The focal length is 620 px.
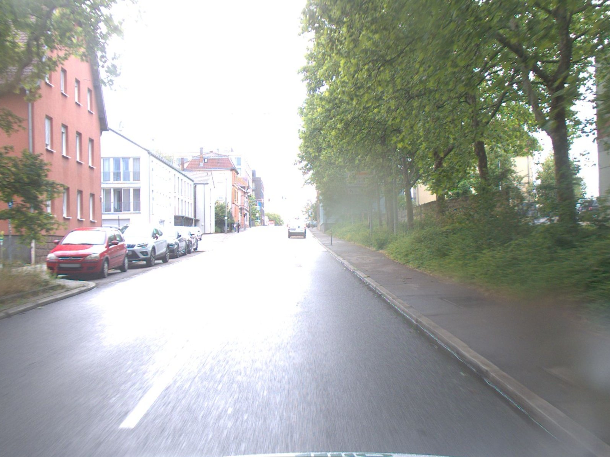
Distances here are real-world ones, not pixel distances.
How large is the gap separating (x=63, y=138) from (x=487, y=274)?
79.3 ft

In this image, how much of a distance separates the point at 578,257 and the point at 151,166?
53.0 metres

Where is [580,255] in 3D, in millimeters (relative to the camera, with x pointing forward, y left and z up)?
(10423, -4692, -437)

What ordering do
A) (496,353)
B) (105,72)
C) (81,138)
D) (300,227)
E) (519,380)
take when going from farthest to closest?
(300,227) > (81,138) > (105,72) > (496,353) > (519,380)

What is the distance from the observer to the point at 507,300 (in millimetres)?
11165

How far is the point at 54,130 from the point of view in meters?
29.6

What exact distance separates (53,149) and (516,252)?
23.8 metres

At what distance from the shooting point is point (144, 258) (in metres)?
22.7

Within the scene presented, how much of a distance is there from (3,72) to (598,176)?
23.9 meters

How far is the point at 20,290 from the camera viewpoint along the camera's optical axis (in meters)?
11.8

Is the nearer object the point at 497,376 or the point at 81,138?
the point at 497,376

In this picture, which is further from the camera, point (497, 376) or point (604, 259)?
point (604, 259)

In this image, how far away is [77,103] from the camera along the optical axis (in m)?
32.8

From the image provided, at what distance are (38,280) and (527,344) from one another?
9.78 meters

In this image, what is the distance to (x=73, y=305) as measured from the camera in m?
11.7

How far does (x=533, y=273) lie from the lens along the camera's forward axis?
1131 centimetres

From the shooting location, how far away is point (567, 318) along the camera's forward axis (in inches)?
354

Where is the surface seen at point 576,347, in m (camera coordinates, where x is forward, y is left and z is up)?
(7.12, -3.15, -1.32)

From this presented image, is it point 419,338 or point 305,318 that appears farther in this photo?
point 305,318

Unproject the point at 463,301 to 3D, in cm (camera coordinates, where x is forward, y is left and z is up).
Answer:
(1146, -296, -129)

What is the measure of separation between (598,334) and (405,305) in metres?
4.02

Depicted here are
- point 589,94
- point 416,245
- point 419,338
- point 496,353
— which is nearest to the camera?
point 496,353

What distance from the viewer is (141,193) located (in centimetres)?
5775
